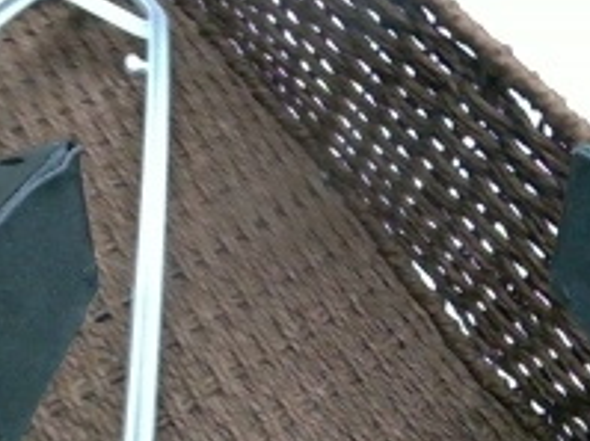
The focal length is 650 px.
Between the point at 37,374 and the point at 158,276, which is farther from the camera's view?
the point at 158,276

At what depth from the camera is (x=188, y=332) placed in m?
0.25

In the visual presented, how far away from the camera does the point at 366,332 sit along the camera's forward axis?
266mm

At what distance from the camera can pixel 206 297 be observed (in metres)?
0.26

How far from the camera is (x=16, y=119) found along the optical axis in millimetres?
295

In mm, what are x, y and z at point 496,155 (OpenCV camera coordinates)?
(67, -22, 216)

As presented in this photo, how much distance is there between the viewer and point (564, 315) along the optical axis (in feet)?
0.72

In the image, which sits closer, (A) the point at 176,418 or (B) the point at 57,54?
(A) the point at 176,418

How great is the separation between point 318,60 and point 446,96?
0.240 feet

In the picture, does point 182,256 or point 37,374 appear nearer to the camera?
point 37,374

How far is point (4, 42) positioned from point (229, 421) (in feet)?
0.71

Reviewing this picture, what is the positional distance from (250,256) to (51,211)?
7.28 inches

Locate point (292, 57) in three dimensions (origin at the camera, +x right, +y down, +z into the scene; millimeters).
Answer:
(-1, -74, 294)

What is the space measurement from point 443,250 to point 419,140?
47 mm

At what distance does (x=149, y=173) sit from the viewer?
284 millimetres

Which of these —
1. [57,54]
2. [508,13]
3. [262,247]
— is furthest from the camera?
[508,13]

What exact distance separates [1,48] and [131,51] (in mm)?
62

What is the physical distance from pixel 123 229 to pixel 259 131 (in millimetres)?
85

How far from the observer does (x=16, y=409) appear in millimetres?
82

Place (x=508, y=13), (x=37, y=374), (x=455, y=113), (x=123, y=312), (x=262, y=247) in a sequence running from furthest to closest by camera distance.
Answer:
(x=508, y=13) > (x=262, y=247) > (x=123, y=312) > (x=455, y=113) > (x=37, y=374)

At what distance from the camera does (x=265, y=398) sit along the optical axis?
24.3 centimetres

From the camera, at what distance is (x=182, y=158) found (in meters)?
0.30

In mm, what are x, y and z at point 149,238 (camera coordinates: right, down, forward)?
(-60, 8, 266)
